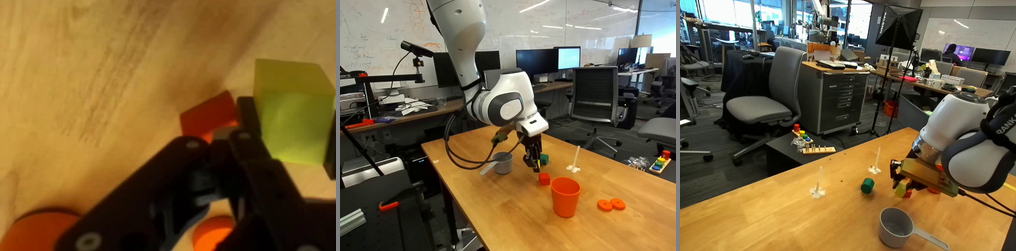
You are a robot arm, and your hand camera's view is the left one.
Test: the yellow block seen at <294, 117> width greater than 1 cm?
Yes
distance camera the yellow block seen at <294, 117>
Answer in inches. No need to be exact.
About 5 in
